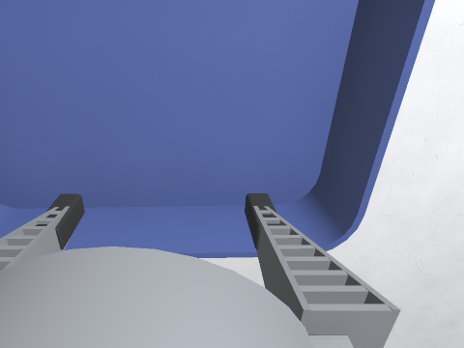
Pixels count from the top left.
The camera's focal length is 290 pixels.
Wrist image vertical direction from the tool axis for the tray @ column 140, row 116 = up
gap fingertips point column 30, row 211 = 4.2 inches
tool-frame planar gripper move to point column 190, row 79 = 0.5 inches right, 1.8 inches up
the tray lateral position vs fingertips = 0.6 inches left
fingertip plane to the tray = 1.9 inches
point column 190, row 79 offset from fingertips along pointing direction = 1.9 inches
